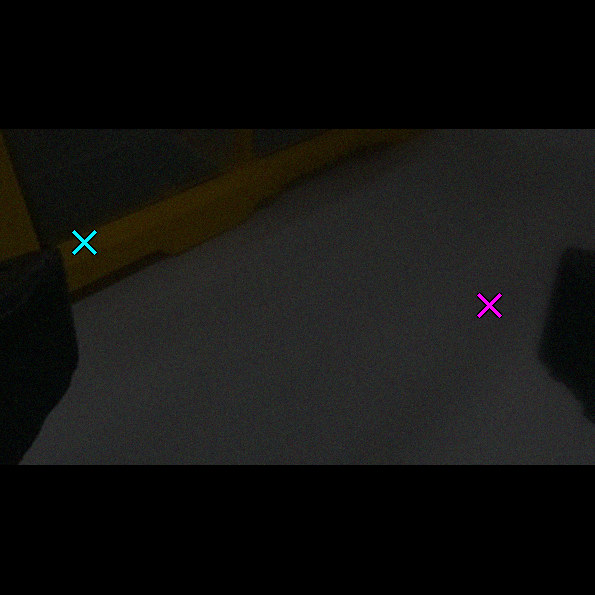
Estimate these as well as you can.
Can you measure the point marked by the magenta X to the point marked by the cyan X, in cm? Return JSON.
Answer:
{"result_cm": 18.2}
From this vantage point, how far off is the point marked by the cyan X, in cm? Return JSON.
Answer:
{"result_cm": 21.0}
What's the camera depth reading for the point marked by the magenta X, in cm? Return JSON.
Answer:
{"result_cm": 23.1}
